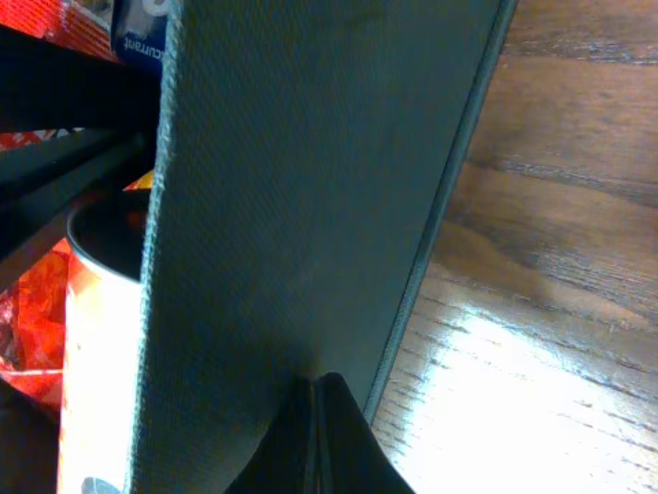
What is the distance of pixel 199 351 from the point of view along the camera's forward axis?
0.06m

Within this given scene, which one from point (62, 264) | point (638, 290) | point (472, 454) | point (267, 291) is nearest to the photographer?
point (267, 291)

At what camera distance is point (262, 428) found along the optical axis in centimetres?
8.7

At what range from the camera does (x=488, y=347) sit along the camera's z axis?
0.369 feet

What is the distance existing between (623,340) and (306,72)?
85 mm

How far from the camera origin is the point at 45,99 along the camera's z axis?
95mm

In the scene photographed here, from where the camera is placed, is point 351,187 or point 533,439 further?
point 533,439

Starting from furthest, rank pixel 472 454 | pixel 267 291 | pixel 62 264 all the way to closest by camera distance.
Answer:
pixel 62 264, pixel 472 454, pixel 267 291

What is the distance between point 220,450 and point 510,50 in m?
0.10

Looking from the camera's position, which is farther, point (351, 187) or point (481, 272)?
point (481, 272)

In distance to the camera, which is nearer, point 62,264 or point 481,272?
point 481,272

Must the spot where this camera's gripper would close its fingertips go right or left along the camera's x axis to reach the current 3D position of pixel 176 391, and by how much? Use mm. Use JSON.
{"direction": "left", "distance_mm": 18}

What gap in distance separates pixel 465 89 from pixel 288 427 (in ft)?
0.26

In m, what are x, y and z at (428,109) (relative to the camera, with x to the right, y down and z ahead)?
(0.020, -0.028, 0.090)

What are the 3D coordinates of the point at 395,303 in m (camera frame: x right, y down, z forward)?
(0.017, 0.015, 0.116)

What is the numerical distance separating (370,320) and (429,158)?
4.0 cm

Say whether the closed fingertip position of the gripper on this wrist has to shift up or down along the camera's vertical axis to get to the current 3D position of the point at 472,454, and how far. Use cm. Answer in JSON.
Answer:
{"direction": "down", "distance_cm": 2.1}

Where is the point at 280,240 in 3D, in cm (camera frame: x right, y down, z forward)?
(-0.8, -0.1, 7.0)

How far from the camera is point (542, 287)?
103 millimetres

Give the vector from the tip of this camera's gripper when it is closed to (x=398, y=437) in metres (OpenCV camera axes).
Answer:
(0.025, 0.022, 0.038)

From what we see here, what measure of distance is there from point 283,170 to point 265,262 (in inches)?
0.57

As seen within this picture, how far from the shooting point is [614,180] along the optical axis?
0.300 feet

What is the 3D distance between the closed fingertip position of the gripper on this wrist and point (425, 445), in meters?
0.05

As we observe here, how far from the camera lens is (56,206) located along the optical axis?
11.7cm

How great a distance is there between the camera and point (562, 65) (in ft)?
0.31

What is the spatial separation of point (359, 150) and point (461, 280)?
53 mm

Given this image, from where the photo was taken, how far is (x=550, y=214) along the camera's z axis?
99mm
